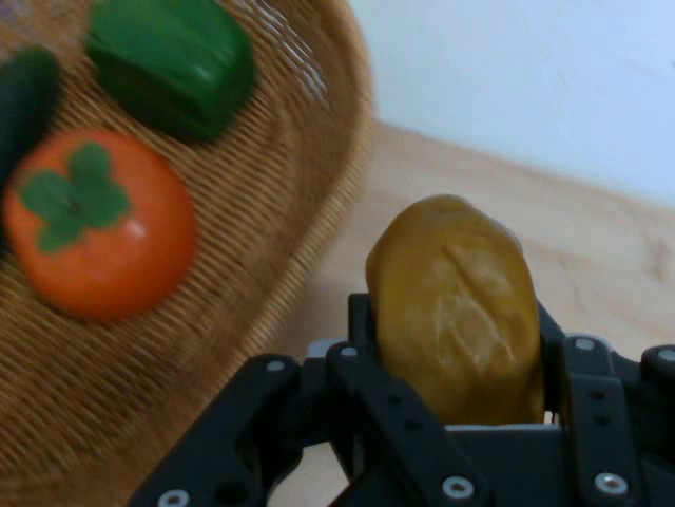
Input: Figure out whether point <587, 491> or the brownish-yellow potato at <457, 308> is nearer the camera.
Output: point <587, 491>
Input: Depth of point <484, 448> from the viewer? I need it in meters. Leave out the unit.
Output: 0.114
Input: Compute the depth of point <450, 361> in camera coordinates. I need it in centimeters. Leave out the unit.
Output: 14.9
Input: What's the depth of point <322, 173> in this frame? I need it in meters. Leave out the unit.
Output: 0.349
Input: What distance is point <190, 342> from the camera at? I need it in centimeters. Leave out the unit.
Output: 32.2
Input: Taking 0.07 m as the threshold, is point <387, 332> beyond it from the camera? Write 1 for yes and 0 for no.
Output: 1
